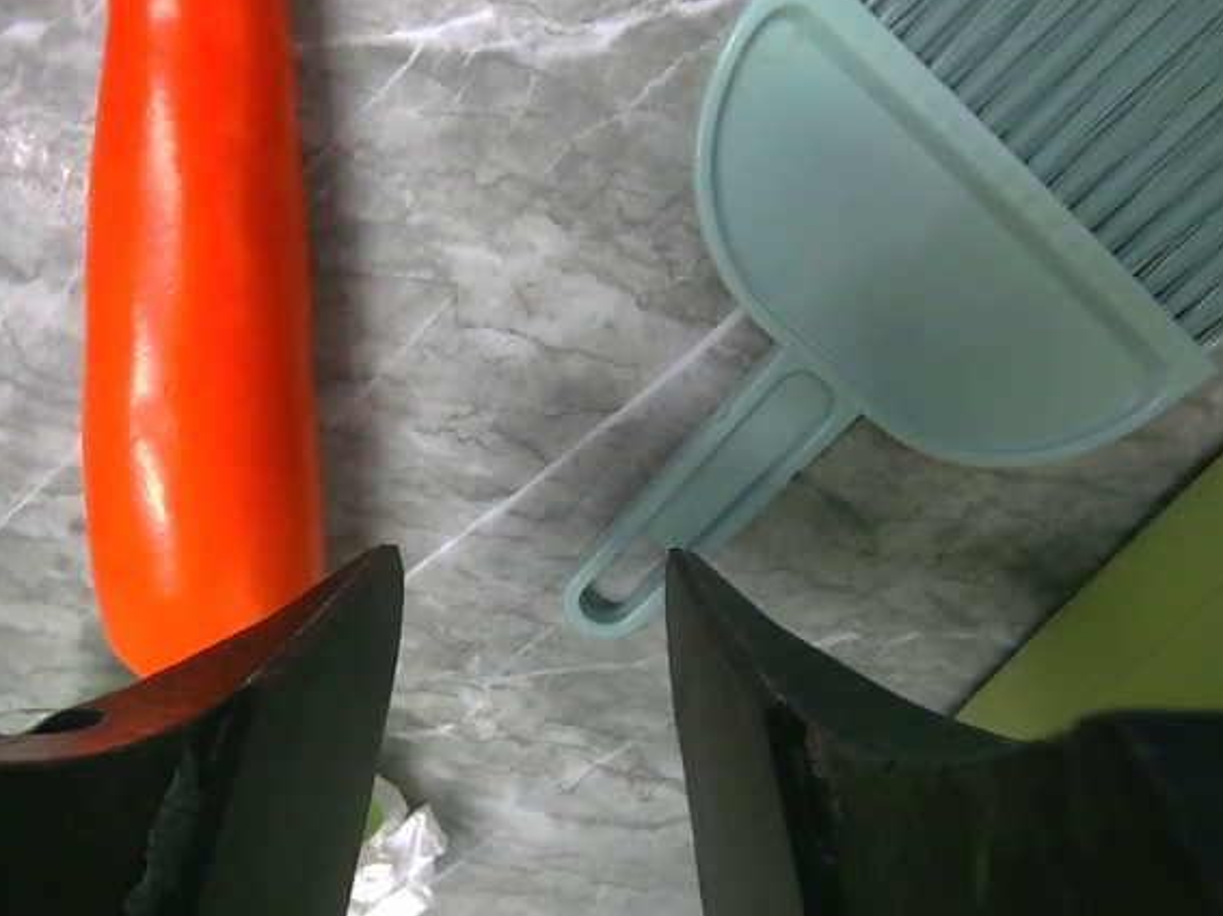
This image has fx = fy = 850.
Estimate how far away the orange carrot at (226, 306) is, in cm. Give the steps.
True size: about 3.8 cm
Opposite edges: (87, 313), (309, 302)
Apparent size = sqrt((309 - 87)^2 + (313 - 302)^2) = 222 px
Depth = focal length * true size / apparent size = 850 * 3.8 / 222 = 14.5 cm
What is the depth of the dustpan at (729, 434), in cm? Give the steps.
True size: about 13.3 cm
Opposite edges: (564, 602), (1009, 151)
Apparent size = sqrt((1009 - 564)^2 + (602 - 151)^2) = 634 px
Depth = focal length * true size / apparent size = 850 * 13.3 / 634 = 17.8 cm
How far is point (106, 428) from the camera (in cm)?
15.3
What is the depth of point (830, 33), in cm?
15.2
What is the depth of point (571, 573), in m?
0.203
